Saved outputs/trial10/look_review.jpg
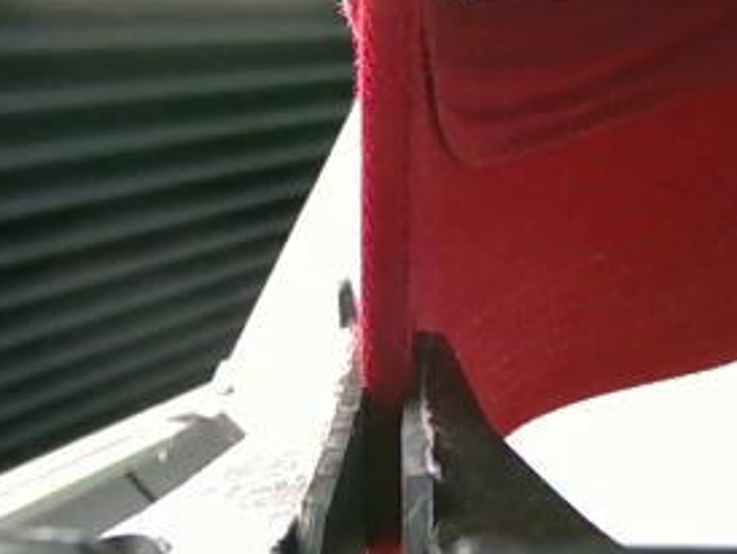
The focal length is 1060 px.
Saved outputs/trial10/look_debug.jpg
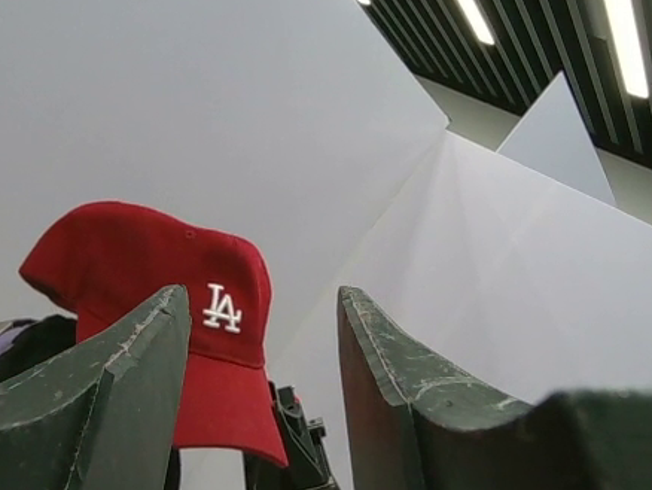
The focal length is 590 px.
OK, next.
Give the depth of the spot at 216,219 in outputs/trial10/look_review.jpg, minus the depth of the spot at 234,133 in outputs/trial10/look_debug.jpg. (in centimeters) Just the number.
256
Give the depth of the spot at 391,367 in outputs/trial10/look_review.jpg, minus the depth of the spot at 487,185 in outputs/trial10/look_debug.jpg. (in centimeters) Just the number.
-90
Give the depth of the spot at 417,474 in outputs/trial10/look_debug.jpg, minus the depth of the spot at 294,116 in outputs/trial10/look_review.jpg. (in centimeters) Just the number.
-331
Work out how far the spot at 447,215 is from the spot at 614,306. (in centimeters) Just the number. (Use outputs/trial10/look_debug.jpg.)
31
